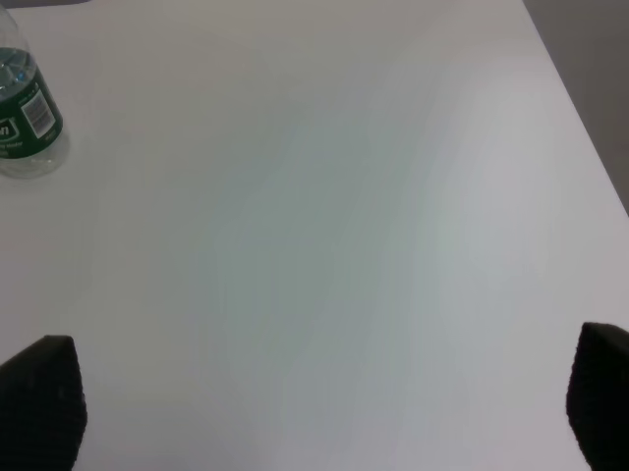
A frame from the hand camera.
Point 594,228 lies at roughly 428 millimetres from the camera.
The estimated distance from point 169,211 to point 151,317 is 87 millimetres.
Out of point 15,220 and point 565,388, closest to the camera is point 565,388.
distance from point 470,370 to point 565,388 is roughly 56 millimetres
